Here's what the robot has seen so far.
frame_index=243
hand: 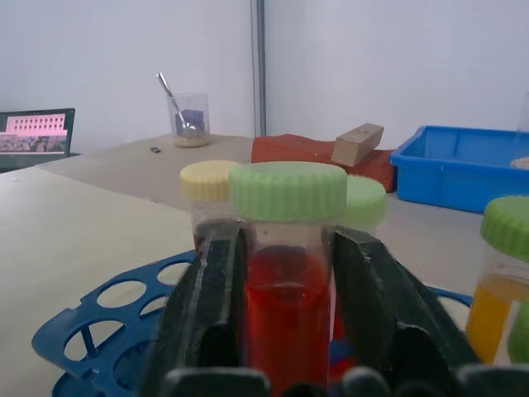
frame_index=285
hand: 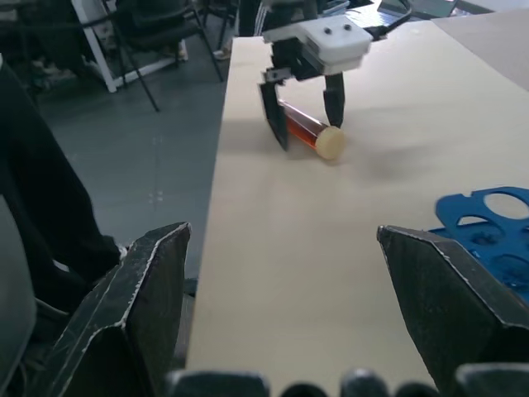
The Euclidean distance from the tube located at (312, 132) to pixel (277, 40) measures 0.09 m.
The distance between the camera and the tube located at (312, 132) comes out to 0.33 m.
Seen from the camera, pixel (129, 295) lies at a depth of 0.06 m.
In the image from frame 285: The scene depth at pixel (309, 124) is 0.34 m.
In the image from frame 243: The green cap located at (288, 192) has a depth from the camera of 0.08 m.
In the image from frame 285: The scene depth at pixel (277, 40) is 0.30 m.
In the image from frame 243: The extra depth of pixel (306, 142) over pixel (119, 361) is 0.42 m.
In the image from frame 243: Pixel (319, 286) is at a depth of 0.09 m.
